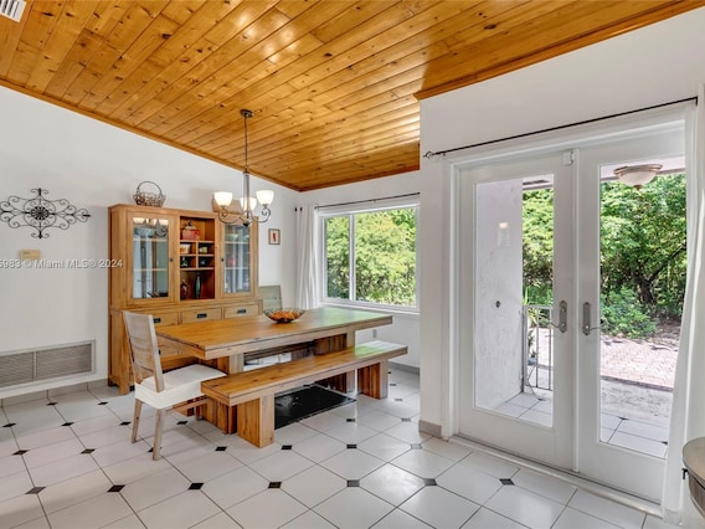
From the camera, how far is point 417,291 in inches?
184

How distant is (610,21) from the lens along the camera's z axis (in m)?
2.00

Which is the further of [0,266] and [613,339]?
[0,266]

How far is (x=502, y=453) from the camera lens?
8.48ft

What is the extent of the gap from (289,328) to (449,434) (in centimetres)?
146

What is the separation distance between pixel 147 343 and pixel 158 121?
245 centimetres

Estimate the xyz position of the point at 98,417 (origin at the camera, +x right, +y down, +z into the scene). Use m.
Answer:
(-2.12, 1.28, 3.31)

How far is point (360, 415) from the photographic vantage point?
3.33m

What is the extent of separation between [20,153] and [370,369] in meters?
3.82

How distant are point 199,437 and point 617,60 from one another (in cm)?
363

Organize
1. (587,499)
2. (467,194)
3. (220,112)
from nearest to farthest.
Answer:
(587,499)
(467,194)
(220,112)

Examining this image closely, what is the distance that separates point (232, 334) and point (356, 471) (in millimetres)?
1292

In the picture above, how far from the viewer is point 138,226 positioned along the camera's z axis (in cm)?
406

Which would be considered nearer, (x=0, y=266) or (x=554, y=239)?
(x=554, y=239)

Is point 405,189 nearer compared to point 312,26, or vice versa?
point 312,26

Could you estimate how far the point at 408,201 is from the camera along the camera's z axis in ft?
15.0

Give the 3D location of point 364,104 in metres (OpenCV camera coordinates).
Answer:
(0.10, -1.30, 3.16)

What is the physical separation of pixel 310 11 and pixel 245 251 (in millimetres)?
3251

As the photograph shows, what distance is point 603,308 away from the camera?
7.30ft

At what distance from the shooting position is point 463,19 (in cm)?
208

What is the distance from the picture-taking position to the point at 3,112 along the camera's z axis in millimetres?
3561

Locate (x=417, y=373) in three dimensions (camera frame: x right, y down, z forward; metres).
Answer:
(0.76, 1.26, 4.50)

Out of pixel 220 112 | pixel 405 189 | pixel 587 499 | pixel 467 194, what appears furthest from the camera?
pixel 405 189
